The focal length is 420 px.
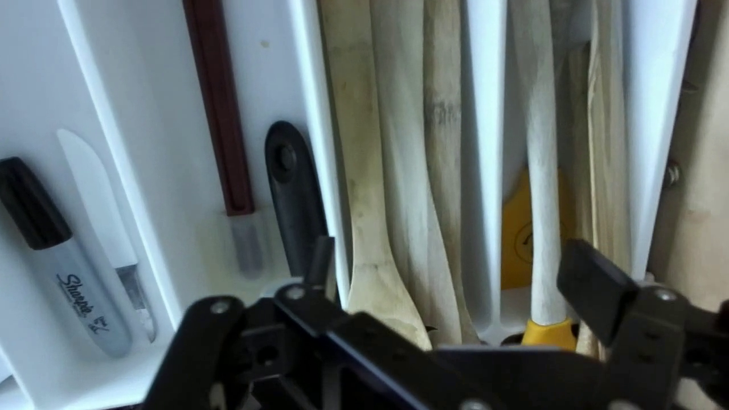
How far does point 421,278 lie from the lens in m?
0.24

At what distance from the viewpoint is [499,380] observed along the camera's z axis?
0.09 meters

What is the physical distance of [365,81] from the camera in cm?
21.5

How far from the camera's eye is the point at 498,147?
0.22 m

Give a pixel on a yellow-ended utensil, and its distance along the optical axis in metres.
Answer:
[548,335], 0.261 metres

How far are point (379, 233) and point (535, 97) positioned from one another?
0.11 metres

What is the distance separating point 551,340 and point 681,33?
0.18m

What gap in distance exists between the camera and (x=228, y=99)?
0.742ft

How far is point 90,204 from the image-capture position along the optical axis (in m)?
0.24

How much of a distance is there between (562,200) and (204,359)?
0.22 m

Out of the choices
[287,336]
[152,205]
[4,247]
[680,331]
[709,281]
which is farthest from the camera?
[709,281]

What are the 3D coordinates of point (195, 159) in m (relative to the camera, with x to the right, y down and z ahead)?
(-0.098, -0.027, 0.239)

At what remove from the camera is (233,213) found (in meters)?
0.25

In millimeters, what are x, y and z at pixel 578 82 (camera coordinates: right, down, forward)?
(118, -69, 234)

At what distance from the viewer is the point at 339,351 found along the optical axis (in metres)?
0.09

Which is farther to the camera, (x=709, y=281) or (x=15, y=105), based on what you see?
(x=709, y=281)

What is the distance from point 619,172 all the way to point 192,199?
0.816 ft

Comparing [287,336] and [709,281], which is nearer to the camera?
[287,336]
